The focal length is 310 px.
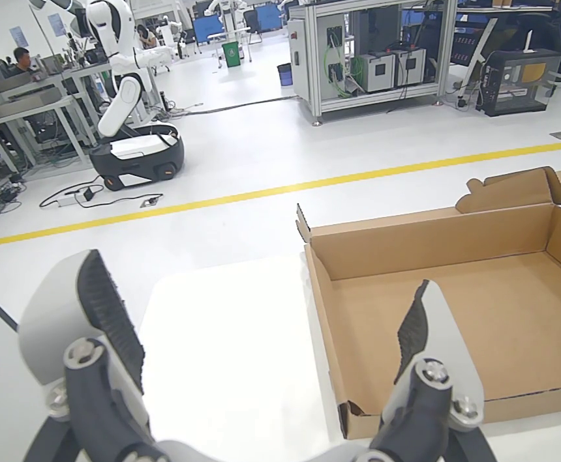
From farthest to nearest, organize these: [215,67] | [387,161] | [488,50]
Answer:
[215,67] > [488,50] > [387,161]

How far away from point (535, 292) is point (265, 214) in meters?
1.594

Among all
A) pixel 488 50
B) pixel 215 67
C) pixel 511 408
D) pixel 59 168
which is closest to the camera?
pixel 511 408

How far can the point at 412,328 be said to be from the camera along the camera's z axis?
0.357 feet

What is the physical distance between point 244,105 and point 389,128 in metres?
1.912

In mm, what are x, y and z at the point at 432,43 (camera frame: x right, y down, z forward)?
(1379, -1695, 3022)

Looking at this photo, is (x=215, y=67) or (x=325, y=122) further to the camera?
(x=215, y=67)

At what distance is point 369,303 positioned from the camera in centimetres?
38.5

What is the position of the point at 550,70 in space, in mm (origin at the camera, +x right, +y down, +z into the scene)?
(2109, -1265, 2539)

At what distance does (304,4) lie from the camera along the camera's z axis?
2647 millimetres

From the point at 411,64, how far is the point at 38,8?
3221 millimetres

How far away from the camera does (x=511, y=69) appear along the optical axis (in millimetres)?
2548

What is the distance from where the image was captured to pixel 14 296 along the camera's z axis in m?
1.583

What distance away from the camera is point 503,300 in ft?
1.186

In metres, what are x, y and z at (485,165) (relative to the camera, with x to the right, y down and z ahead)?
(1.268, -0.402, 2.023)

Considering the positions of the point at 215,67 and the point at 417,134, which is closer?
the point at 417,134

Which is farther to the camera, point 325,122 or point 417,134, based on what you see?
point 325,122

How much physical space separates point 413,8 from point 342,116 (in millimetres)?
1247

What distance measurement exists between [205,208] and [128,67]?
1099 millimetres

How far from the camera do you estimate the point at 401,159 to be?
223.1cm

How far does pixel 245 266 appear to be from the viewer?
482 millimetres

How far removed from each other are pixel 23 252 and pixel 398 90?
3297 mm

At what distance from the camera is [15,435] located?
40.8 centimetres
